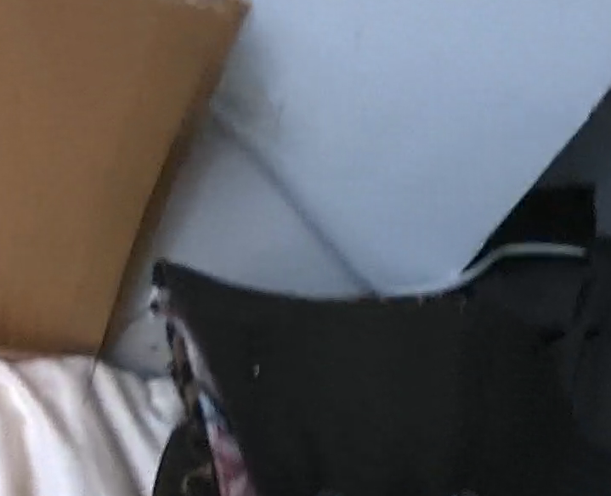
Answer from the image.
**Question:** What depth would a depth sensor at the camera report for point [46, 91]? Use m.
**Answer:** around 0.191 meters

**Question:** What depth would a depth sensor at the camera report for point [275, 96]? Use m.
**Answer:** around 0.261 meters

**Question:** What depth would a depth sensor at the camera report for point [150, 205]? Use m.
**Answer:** around 0.250 meters

